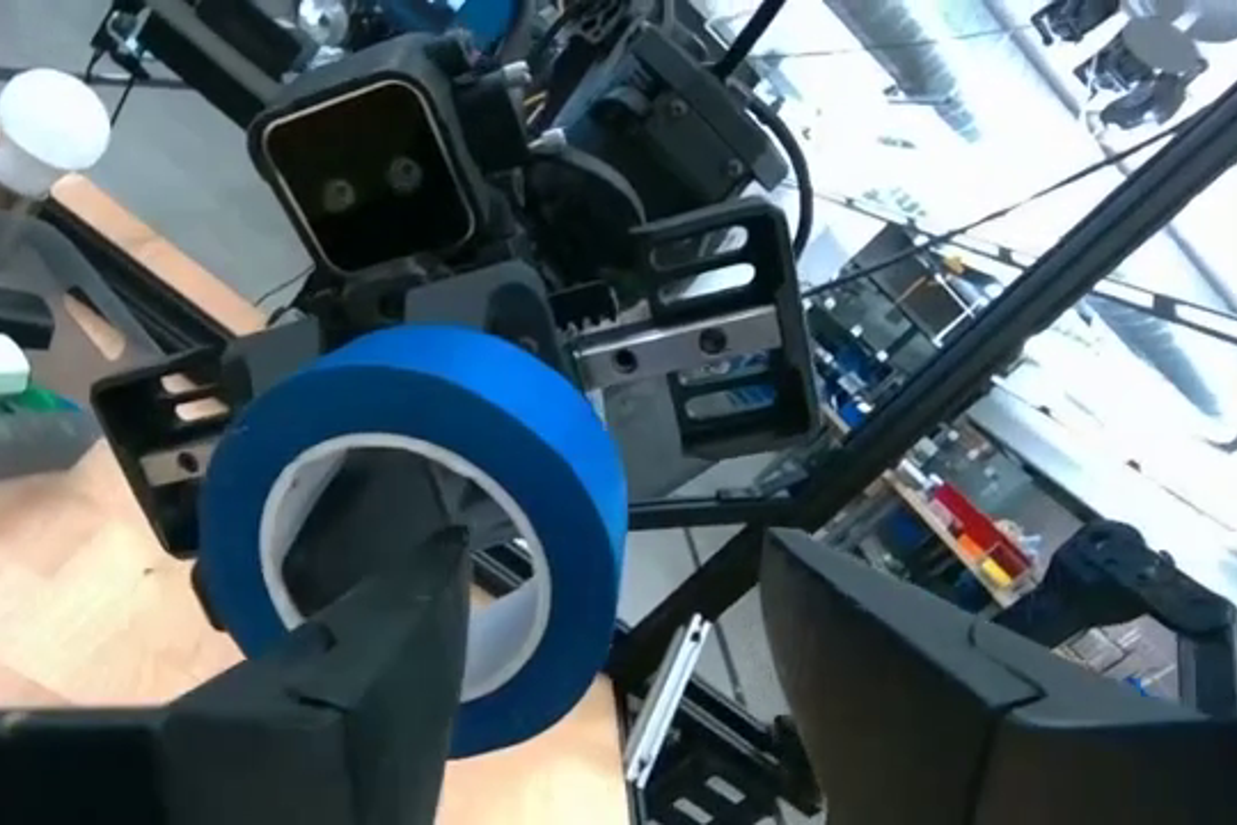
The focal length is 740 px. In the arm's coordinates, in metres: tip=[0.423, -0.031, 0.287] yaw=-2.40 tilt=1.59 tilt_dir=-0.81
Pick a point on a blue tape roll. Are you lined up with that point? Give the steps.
Blue tape roll: at (436, 388)
Going straight down, the gripper lands at: (542, 618)
Offset right in the picture ~ -0.036 m
Offset up in the picture ~ -0.008 m, after correcting for the viewing angle (in raw pixels, the point is above the landing spot)
Picture right, in the arm's axes = (cos(yaw), sin(yaw)) = (cos(-2.40), sin(-2.40)) = (-0.737, -0.675)
Picture up, in the arm's axes = (-sin(yaw), cos(yaw)) = (0.675, -0.737)
Move = offset right * picture right + offset up * picture up = -0.036 * (-0.737, -0.675) + (-0.008) * (0.675, -0.737) = (0.021, 0.030) m
New position = tip + move = (0.423, -0.031) + (0.021, 0.030) = (0.444, -0.001) m
Length of the move = sqrt(0.021**2 + 0.030**2) = 0.037 m
Lined up (within 0.02 m)? 0.037 >= 0.02, so no
